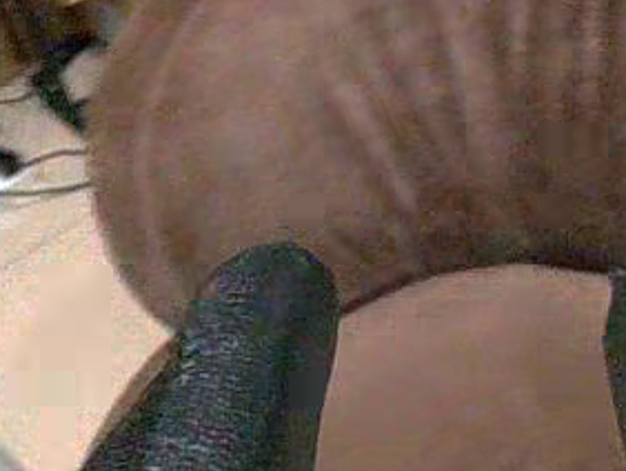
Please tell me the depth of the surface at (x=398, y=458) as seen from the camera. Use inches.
23.4
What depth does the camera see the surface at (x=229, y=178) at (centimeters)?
67.7
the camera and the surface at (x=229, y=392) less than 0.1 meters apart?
Yep.
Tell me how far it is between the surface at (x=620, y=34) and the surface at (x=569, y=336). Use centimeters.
22.4
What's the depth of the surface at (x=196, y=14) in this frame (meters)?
0.672
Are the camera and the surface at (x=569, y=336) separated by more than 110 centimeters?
Nope.
